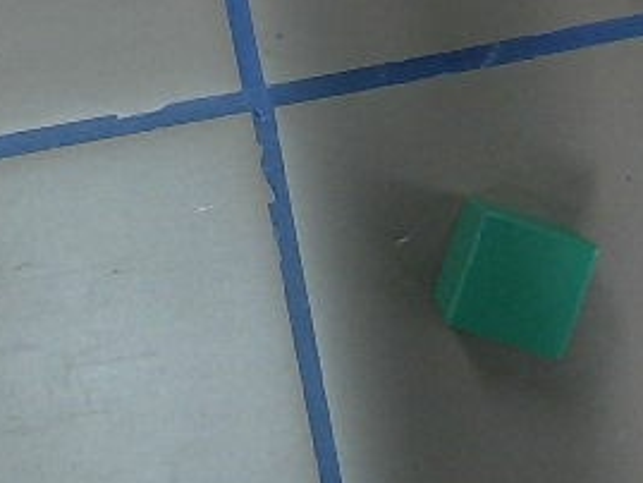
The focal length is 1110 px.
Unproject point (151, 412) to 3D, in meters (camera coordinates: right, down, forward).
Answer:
(-0.078, 0.079, 0.511)

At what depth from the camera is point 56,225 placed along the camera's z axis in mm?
494

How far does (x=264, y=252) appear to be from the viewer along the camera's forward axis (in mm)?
499

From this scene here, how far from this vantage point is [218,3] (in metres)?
0.478

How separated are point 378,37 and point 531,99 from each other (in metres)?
0.073

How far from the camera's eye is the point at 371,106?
1.602 feet

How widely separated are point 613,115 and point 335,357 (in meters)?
0.164

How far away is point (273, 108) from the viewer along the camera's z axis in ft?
1.599

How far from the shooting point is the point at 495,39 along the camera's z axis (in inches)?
19.06

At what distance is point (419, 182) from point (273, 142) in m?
0.067

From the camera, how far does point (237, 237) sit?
1.632 feet

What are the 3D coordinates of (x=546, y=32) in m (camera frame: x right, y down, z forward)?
(0.098, -0.091, 0.484)

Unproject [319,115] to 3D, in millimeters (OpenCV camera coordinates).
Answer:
(-1, -56, 489)

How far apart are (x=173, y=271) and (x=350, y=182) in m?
0.089

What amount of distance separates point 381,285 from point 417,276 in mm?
17

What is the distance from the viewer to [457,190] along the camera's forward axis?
49.6 centimetres

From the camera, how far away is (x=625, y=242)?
0.502 metres

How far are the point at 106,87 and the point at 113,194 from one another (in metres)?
0.048
